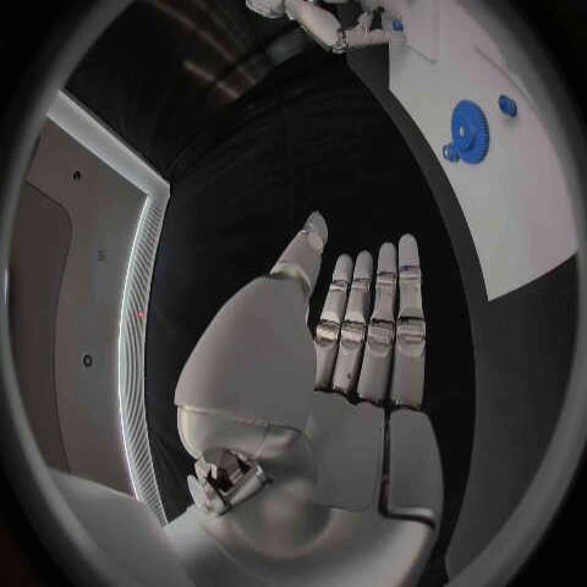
Prompt: Depth difference? point (x=213, y=179) vs. point (x=262, y=206). Tell me briefly.
Response: Roughly 21.4 cm.

Prompt: In this image, is point (x=422, y=199) over 40 cm away from the camera? Reply YES or NO.
Response: YES

Prompt: I want to know how far point (x=267, y=168) is from the camera. Tell me briefly.
Response: Looks like 80.2 cm.

Prompt: How far are point (x=262, y=206) and point (x=213, y=179) from each other? Tell me briefly.
Response: Approximately 55.7 cm.

Prompt: Tell me the distance between the camera and point (x=252, y=234). Tell me briefly.
Response: That's 75.4 cm.

Prompt: Point (x=155, y=354) — depth? Tell me briefly.
Response: Approximately 92.5 cm.

